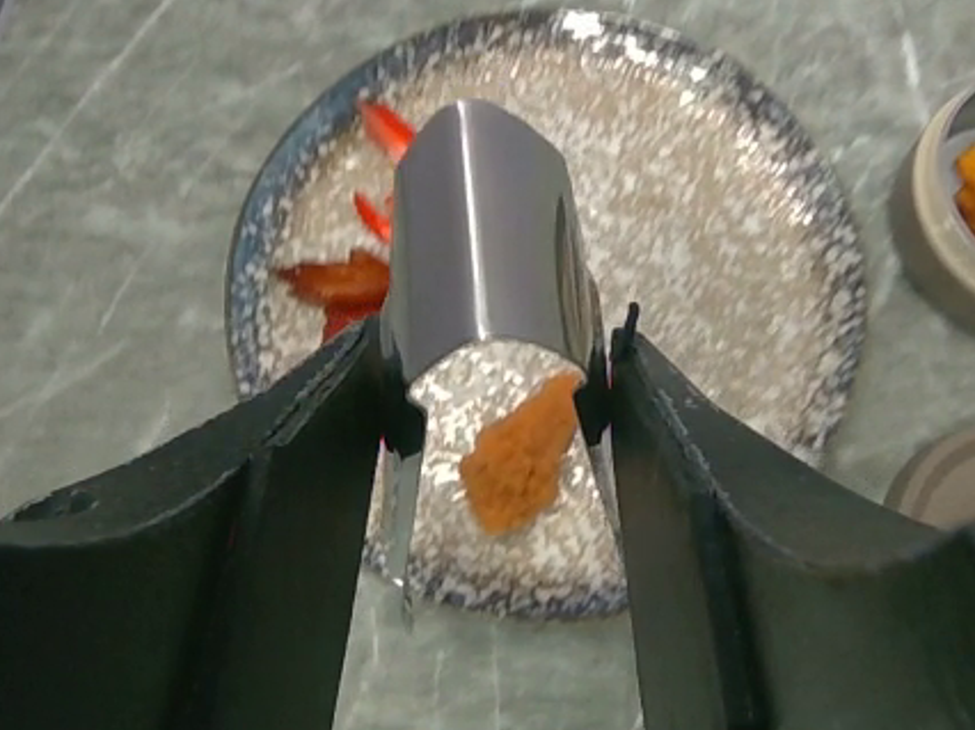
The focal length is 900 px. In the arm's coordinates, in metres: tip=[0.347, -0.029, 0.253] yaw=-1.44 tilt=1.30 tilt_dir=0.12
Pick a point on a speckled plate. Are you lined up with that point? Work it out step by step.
Speckled plate: at (715, 220)
Going straight down, the gripper lands at: (496, 345)
Offset right in the image ~ 0.091 m
Offset up in the image ~ 0.128 m
Image right, in the arm's axes = (cos(yaw), sin(yaw)) = (cos(-1.44), sin(-1.44)) = (0.130, -0.991)
Image up, in the arm's axes = (-sin(yaw), cos(yaw)) = (0.991, 0.130)
Move = offset right * image right + offset up * image up = 0.091 * (0.130, -0.991) + 0.128 * (0.991, 0.130) = (0.139, -0.074) m
Goal = tip + move = (0.347, -0.029) + (0.139, -0.074) = (0.486, -0.103) m
Distance to move = sqrt(0.139**2 + (-0.074)**2) = 0.157 m
Lined up (within 0.02 m)? 0.157 >= 0.02, so no
